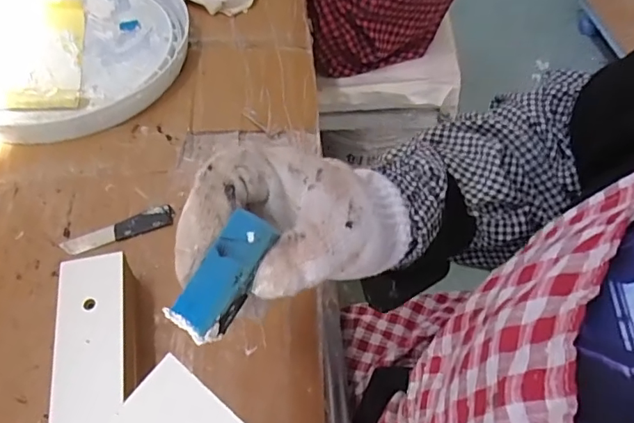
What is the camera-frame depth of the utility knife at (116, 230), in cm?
46.6
